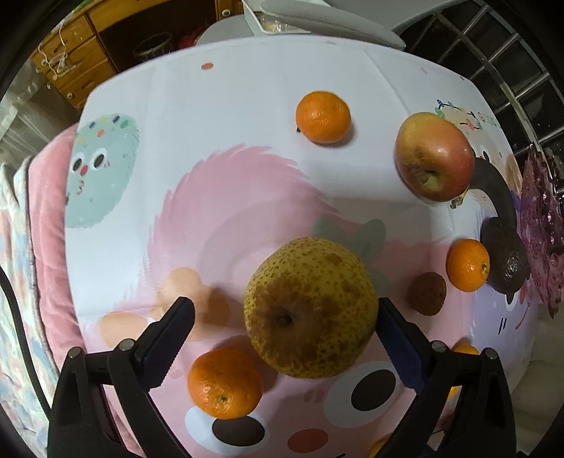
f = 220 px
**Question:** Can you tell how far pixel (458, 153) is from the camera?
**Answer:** Around 9.7 cm

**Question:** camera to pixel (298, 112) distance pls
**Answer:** Around 12.8 cm

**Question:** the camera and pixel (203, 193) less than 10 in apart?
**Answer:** Yes

